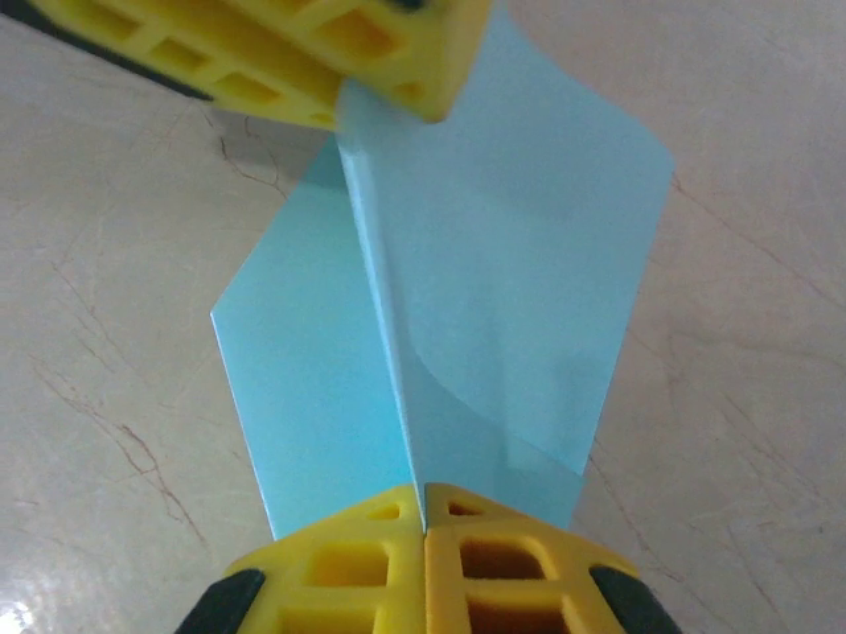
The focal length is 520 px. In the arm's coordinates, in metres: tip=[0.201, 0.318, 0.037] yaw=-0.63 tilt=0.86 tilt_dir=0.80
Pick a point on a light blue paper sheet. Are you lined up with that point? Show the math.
Light blue paper sheet: pixel (295, 316)
Spot straight below the gripper: (406, 518)
Offset right in the image ≈ -0.028 m
Offset up in the image ≈ 0.047 m
Image right, in the arm's axes = (cos(yaw), sin(yaw)) = (cos(-0.63), sin(-0.63)) = (0.808, -0.589)
Image up, in the arm's axes = (-sin(yaw), cos(yaw)) = (0.589, 0.808)
Move = offset right × image right + offset up × image up = -0.028 × (0.808, -0.589) + 0.047 × (0.589, 0.808) = (0.005, 0.054) m
Goal = tip + move = (0.201, 0.318) + (0.005, 0.054) = (0.206, 0.372) m
Length of the move = √(0.005² + 0.054²) = 0.054 m
Lined up (within 0.02 m)? 0.054 ≥ 0.02, so no
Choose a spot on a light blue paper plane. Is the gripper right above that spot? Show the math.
Light blue paper plane: pixel (506, 217)
Spot straight below the gripper: (406, 518)
Offset right in the image ≈ 0.027 m
Offset up in the image ≈ 0.078 m
Image right, in the arm's axes = (cos(yaw), sin(yaw)) = (cos(-0.63), sin(-0.63)) = (0.808, -0.589)
Image up, in the arm's axes = (-sin(yaw), cos(yaw)) = (0.589, 0.808)
Move = offset right × image right + offset up × image up = 0.027 × (0.808, -0.589) + 0.078 × (0.589, 0.808) = (0.068, 0.047) m
Goal = tip + move = (0.201, 0.318) + (0.068, 0.047) = (0.269, 0.365) m
Length of the move = √(0.068² + 0.047²) = 0.083 m
Lined up (within 0.02 m)? 0.083 ≥ 0.02, so no
